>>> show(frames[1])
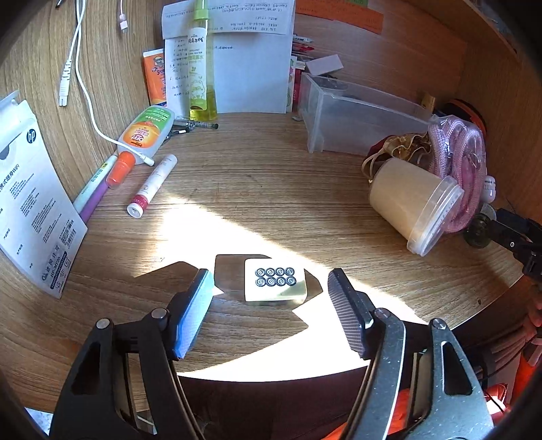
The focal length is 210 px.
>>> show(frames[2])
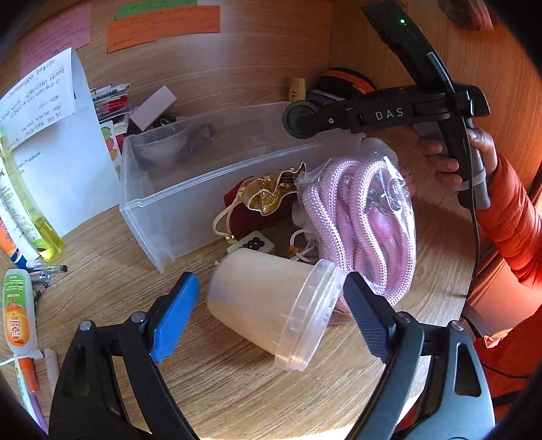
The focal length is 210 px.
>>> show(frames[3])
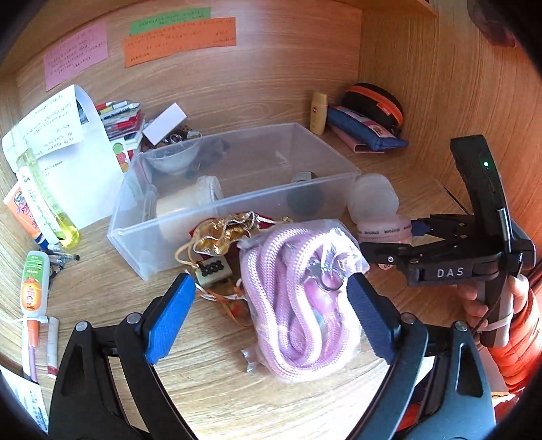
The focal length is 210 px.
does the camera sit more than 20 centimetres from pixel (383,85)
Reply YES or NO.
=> YES
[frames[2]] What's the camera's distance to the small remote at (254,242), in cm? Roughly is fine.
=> about 16 centimetres
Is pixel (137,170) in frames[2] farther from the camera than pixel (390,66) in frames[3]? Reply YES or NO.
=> NO
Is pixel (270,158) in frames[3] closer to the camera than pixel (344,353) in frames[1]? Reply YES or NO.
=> NO
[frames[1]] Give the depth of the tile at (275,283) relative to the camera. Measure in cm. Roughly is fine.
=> about 11 centimetres
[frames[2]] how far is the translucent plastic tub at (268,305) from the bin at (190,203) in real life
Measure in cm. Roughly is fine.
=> about 9 centimetres
